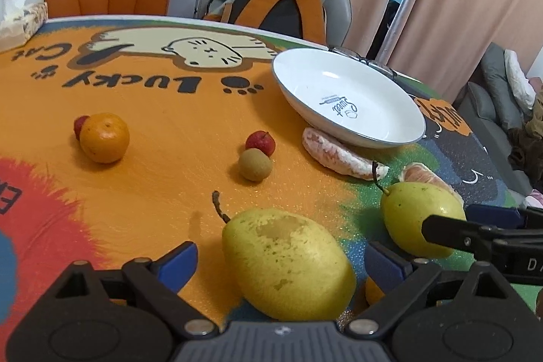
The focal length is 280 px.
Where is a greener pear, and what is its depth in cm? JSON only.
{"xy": [416, 217], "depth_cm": 19.5}
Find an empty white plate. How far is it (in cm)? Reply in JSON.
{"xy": [349, 104], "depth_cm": 36.0}
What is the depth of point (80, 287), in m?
0.074
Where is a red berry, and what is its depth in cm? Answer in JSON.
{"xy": [259, 142], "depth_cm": 24.2}
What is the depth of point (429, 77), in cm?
167.7
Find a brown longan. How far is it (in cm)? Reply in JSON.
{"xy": [255, 164], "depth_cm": 22.3}
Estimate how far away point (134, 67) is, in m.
0.309
